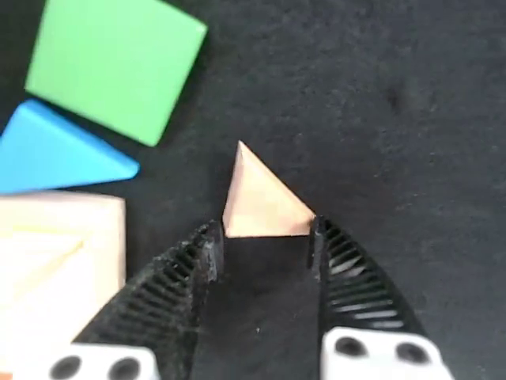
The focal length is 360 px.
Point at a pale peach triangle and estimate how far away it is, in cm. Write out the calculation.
Position in the image: (261, 203)
Opposite edges: (229, 188), (305, 204)
Size in the image = √((305 - 229)² + (204 - 188)²) = 78 px
Actual size ≈ 2.8 cm
Depth = focal length × actual size / size in the image = 360 × 2.8 / 78 = 12.9 cm
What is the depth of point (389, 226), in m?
0.143
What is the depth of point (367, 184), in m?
0.134
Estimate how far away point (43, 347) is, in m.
0.146
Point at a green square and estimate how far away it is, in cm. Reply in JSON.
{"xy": [115, 68], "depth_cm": 9.7}
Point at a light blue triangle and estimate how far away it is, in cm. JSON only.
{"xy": [59, 151], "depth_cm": 10.8}
